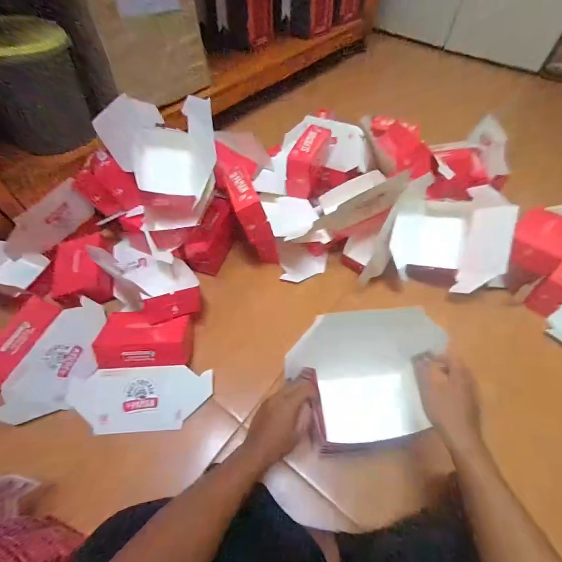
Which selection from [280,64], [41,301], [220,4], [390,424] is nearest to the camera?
[390,424]

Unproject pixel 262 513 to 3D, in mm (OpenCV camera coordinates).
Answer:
(-26, 330, 437)

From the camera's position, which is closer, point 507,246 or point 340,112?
point 507,246

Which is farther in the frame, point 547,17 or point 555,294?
point 547,17

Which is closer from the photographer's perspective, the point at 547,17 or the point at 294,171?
the point at 294,171

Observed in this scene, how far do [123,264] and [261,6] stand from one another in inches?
53.69

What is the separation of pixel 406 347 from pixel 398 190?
1.184 ft

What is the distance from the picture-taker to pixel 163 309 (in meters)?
0.643

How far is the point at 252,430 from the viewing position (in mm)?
477

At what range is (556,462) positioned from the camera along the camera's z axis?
2.737 ft

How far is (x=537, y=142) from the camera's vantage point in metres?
2.033

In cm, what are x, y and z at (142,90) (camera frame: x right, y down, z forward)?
(-46.3, -63.5, 103.2)

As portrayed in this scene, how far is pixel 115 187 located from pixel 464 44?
2201mm

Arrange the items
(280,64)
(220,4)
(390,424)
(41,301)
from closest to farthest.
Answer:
(390,424) < (41,301) < (220,4) < (280,64)

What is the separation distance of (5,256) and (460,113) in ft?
8.362

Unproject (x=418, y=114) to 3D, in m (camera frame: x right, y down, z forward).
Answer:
(0.970, -1.174, 2.177)

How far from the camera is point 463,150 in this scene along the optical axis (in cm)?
100.6

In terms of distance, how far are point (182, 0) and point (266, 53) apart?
636 millimetres

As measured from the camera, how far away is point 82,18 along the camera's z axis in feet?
2.689

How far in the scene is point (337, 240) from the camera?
2.768 feet

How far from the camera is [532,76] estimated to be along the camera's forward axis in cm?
183.4

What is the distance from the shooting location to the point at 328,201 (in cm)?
82.9

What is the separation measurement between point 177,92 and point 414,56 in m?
1.642
